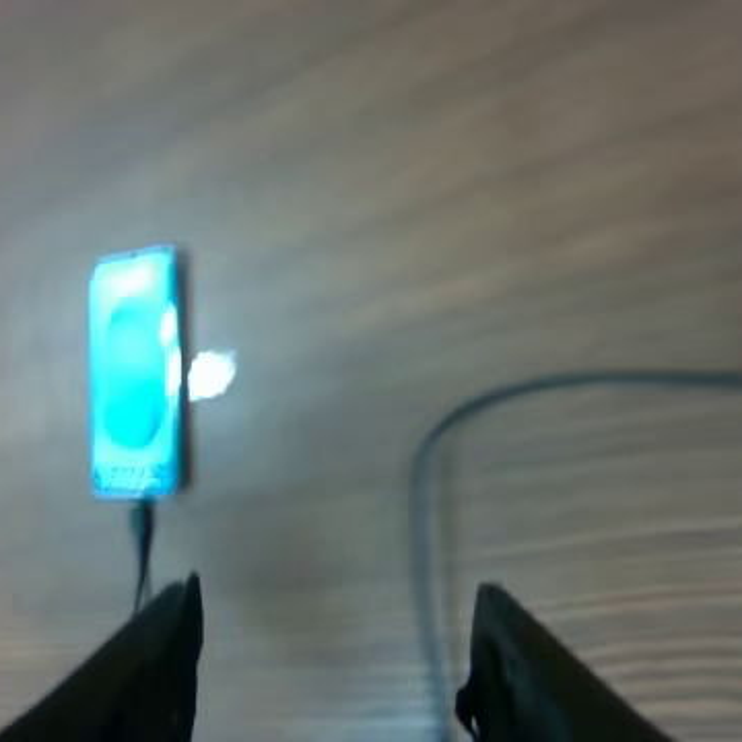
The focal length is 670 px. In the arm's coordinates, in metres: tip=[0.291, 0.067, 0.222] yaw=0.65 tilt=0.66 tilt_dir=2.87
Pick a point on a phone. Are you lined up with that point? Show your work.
Phone: pixel (139, 332)
Going straight down, the gripper lands at: (551, 486)
Error right in the image ≈ -0.242 m
Error up in the image ≈ 0.082 m
Image right, in the arm's axes = (cos(yaw), sin(yaw)) = (cos(0.65), sin(0.65)) = (0.796, 0.605)
Image up, in the arm's axes = (-sin(yaw), cos(yaw)) = (-0.605, 0.796)
Move = error right × image right + error up × image up = -0.242 × (0.796, 0.605) + 0.082 × (-0.605, 0.796) = (-0.242, -0.081) m
Goal = tip + move = (0.291, 0.067) + (-0.242, -0.081) = (0.049, -0.014) m
Length of the move = √((-0.242)² + (-0.081)²) = 0.255 m
Lined up (within 0.02 m)? 0.255 ≥ 0.02, so no
